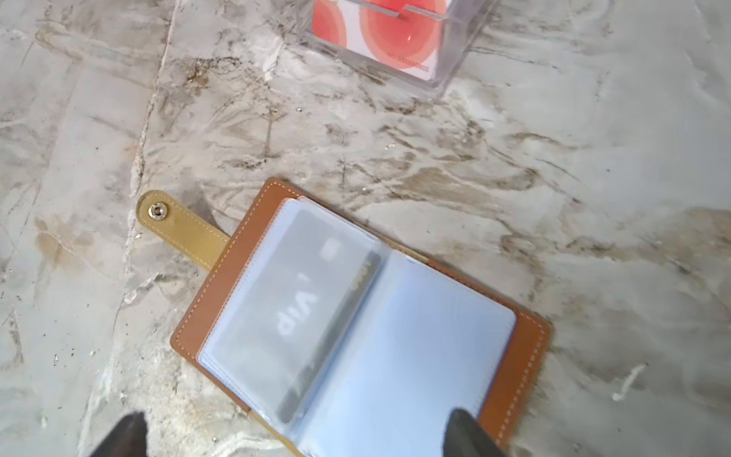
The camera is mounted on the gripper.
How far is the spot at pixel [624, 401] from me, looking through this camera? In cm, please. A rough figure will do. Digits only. 21
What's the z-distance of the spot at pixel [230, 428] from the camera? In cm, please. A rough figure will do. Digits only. 24
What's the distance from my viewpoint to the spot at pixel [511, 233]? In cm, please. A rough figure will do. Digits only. 24
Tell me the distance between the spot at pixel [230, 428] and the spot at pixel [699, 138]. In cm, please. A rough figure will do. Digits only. 26
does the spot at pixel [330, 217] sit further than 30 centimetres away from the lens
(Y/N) N
